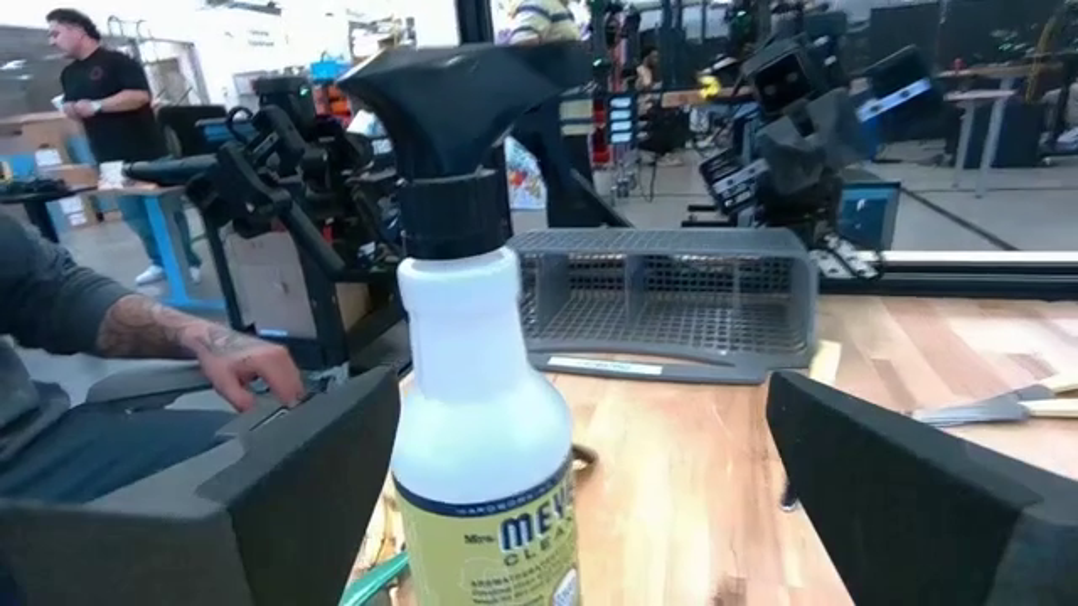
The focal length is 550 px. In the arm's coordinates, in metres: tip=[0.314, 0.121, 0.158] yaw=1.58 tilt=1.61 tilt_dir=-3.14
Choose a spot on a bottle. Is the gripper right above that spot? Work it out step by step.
Bottle: at (480, 337)
Going straight down, the gripper lands: below the picture
Error right in the picture ≈ -0.028 m
Error up in the picture ≈ 0.056 m
Picture right, in the arm's axes = (cos(yaw), sin(yaw)) = (cos(1.58), sin(1.58)) = (-0.009, 1.000)
Picture up, in the arm's axes = (-sin(yaw), cos(yaw)) = (-1.000, -0.009)
Move = error right × picture right + error up × picture up = -0.028 × (-0.009, 1.000) + 0.056 × (-1.000, -0.009) = (-0.056, -0.029) m
New position = tip + move = (0.314, 0.121) + (-0.056, -0.029) = (0.258, 0.092) m
Distance to move = √((-0.056)² + (-0.029)²) = 0.063 m
Lined up (within 0.02 m)? 0.063 ≥ 0.02, so no
